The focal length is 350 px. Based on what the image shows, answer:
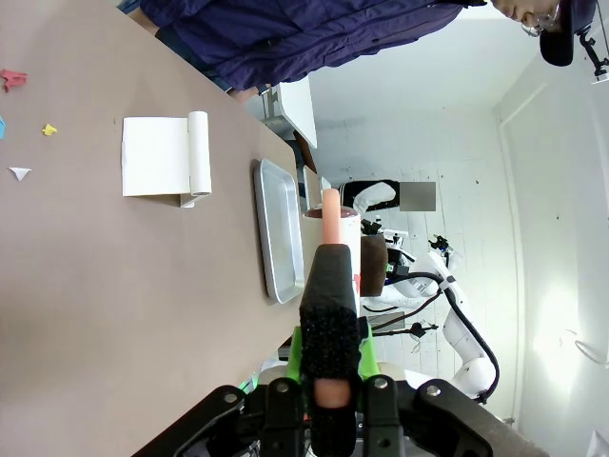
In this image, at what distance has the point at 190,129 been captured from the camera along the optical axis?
1.356 ft

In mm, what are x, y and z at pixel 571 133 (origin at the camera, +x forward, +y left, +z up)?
(1960, -1989, 744)

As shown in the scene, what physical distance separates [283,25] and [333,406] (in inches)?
24.28

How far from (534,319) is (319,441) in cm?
368.6

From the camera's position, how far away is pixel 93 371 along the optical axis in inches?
11.50

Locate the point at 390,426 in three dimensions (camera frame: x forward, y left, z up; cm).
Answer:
(8.0, -2.3, -5.1)

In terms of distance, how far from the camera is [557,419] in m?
2.180

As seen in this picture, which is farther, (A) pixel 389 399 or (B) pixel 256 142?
(B) pixel 256 142

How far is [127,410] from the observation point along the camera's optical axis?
1.061 feet

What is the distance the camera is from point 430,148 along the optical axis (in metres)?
3.649

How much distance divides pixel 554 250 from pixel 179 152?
10.194 ft

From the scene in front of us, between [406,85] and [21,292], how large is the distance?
3473 mm

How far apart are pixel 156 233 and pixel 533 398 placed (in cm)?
386.2

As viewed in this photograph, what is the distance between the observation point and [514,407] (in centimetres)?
321.1

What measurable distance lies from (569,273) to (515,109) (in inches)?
66.60

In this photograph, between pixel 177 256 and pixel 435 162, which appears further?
pixel 435 162

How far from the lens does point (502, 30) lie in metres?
2.016

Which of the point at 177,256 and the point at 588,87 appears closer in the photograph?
the point at 177,256

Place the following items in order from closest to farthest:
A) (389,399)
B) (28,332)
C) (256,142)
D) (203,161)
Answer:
1. (389,399)
2. (28,332)
3. (203,161)
4. (256,142)

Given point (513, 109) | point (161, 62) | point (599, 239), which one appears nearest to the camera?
point (161, 62)

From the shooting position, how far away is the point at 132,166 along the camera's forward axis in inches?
15.07

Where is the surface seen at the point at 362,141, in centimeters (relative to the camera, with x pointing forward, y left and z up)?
(389.4, -66.3, 106.9)

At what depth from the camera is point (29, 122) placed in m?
0.242
